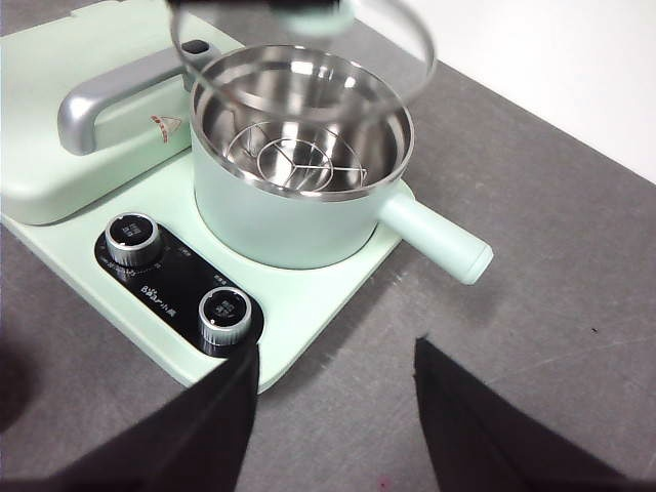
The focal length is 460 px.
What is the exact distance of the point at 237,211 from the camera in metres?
0.307

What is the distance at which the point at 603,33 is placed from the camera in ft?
1.830

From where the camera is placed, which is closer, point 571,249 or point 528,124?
point 571,249

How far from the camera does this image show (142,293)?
30.7 centimetres

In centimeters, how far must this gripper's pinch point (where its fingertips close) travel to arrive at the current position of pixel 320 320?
20.5

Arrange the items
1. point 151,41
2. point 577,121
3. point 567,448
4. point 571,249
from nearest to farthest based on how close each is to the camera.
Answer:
point 567,448
point 151,41
point 571,249
point 577,121

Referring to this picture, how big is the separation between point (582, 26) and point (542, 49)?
0.053 metres

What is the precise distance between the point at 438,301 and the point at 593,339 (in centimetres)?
15.3

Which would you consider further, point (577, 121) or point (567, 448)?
point (577, 121)

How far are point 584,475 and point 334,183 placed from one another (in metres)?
0.316

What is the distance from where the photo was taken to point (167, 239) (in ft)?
1.097

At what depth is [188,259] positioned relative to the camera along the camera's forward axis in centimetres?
32.8

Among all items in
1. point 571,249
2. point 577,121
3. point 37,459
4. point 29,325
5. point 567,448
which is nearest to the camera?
point 567,448

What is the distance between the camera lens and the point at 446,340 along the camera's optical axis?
0.403 metres

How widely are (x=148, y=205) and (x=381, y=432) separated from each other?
24.4 centimetres

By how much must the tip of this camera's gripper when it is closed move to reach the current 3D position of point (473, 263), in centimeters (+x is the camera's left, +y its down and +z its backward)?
(-8.9, -1.7, -18.3)

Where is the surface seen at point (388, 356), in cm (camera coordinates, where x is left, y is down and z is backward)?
(-4.4, 9.2, -38.3)

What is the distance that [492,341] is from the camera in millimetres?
412

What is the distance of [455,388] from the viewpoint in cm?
9.2

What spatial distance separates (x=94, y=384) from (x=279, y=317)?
0.444ft

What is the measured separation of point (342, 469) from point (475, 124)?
46.0 centimetres

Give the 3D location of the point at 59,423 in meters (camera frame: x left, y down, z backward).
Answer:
(0.180, 0.117, -0.302)

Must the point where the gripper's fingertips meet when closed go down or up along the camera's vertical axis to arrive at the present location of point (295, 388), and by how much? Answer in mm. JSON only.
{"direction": "down", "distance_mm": 80}

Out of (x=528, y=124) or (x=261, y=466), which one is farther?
(x=528, y=124)

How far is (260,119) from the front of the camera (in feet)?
1.190

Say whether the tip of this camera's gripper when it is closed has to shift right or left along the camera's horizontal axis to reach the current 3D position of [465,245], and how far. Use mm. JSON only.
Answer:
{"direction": "right", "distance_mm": 86}

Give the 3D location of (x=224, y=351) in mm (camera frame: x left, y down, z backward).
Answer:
(71, 68, -295)
